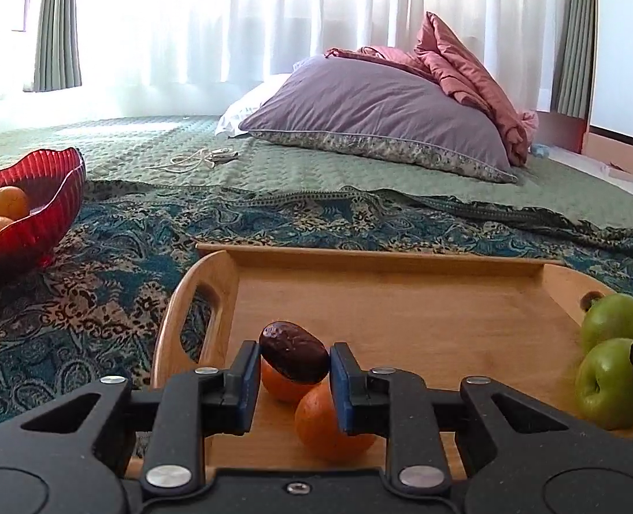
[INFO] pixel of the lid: no lid in view
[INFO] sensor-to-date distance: 143 mm
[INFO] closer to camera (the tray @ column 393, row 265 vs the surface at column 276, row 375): the surface at column 276, row 375
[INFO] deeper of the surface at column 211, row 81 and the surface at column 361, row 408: the surface at column 211, row 81
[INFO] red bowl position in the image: column 34, row 224
